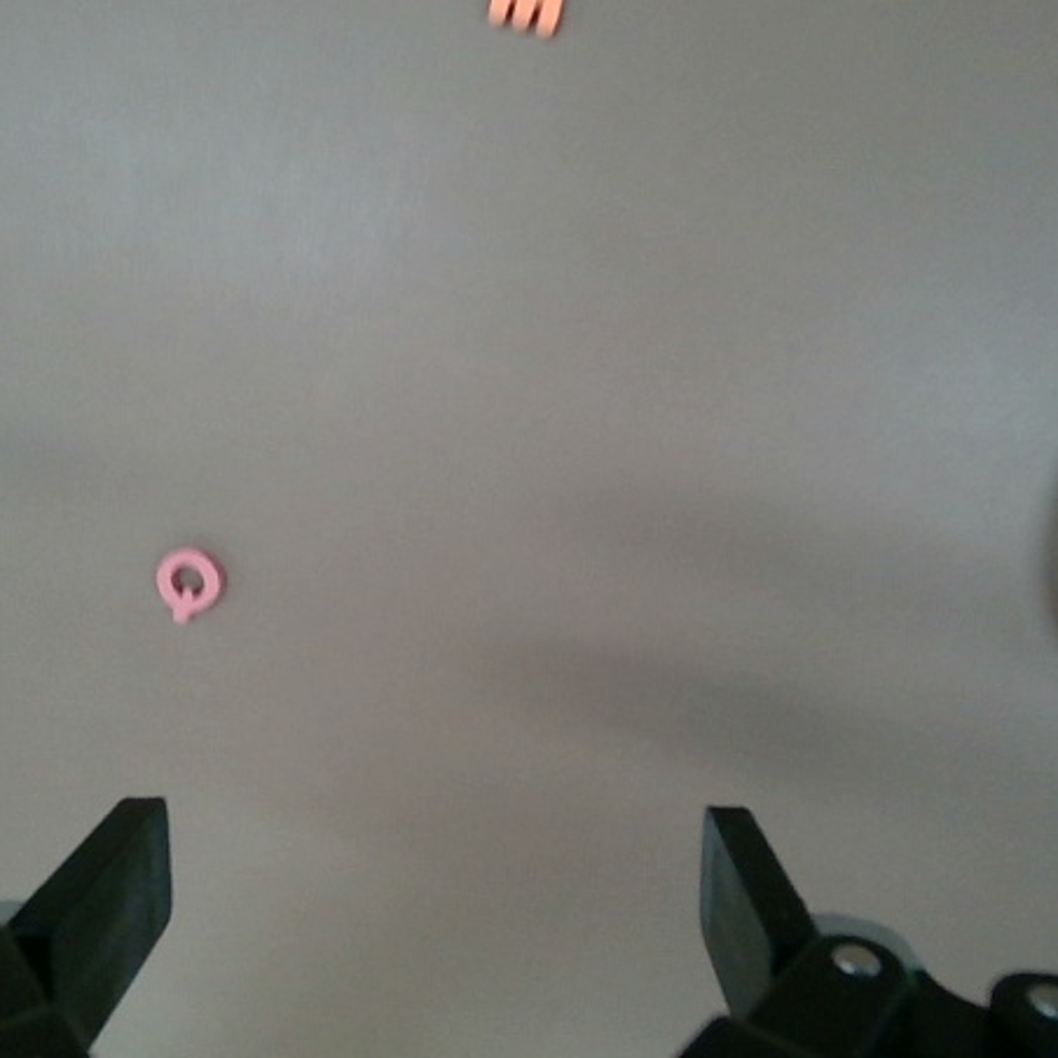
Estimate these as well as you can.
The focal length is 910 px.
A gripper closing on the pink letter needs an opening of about 35 mm.
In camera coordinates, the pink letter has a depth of 475 mm.
